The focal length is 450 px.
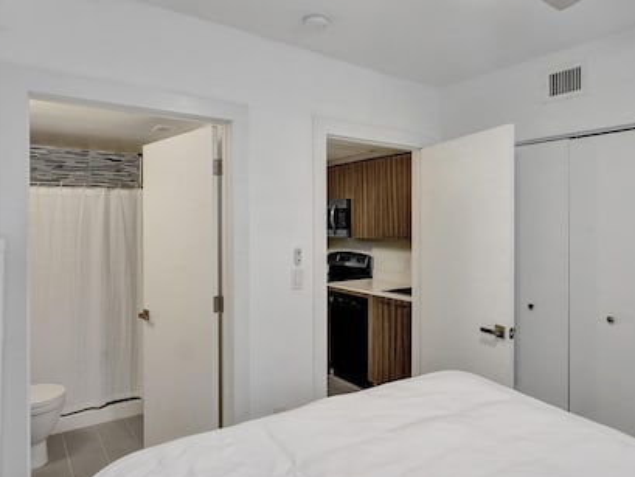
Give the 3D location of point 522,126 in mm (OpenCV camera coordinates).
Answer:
(1204, -655, 2541)

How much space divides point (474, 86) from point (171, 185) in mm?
1974

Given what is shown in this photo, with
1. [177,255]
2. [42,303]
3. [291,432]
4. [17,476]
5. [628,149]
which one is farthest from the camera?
[42,303]

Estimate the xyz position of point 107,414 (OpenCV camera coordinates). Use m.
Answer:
(-1.60, 1.35, 3.60)

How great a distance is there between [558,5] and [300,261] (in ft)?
5.31

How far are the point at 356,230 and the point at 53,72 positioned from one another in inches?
121

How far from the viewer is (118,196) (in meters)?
3.73

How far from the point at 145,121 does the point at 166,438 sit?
2.08 meters

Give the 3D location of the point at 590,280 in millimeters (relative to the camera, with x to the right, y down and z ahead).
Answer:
(1444, 220, 2275)

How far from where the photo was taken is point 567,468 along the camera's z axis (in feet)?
3.93

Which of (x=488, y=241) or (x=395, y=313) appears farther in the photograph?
(x=395, y=313)

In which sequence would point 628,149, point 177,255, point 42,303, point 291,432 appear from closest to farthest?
1. point 291,432
2. point 628,149
3. point 177,255
4. point 42,303

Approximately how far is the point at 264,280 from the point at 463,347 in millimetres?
1230

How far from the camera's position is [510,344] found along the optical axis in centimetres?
229

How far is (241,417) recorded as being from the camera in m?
2.24

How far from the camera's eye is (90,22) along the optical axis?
1.86 metres

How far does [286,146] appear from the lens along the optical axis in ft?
7.77

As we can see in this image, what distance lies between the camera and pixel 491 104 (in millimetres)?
2715

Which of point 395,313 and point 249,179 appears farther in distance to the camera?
point 395,313

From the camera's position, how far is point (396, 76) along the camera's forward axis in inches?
110

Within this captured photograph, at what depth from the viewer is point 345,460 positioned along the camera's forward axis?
50.4 inches

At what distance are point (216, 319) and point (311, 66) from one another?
1.44 m

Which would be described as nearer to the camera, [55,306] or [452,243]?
[452,243]
